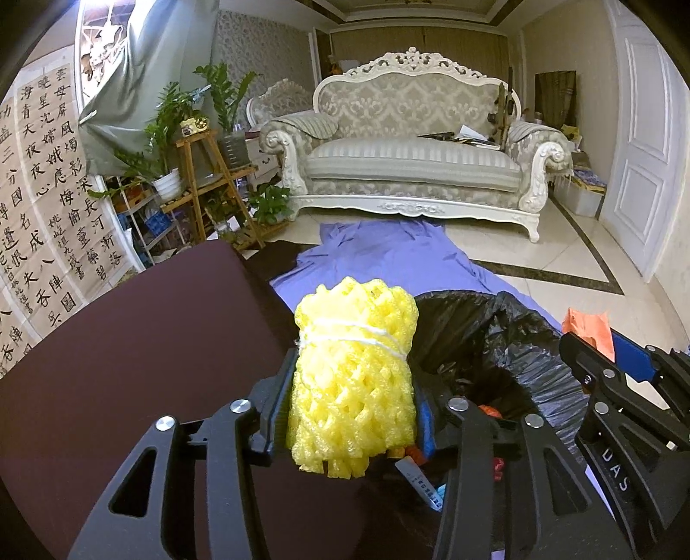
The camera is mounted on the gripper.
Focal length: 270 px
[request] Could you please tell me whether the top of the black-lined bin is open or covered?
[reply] Open
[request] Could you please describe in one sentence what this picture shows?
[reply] A black gripper holds a bundle of yellow foam netting near a dark-covered surface and a black-bagged bin, in a living room with an ornate sofa, potted plants and a calligraphy hanging.
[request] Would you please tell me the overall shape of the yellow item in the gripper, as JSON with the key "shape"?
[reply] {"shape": "roughly cylindrical"}
[request] Distance from camera: which is greater, the surface at <262, 243> or the dark maroon worktop seen at <130, 344>?
[reply] The surface at <262, 243>
[request] Determine whether the black-bagged round trash bin seen at <517, 344> is positioned at a distance of less than 100 mm from the camera.
[reply] Nope
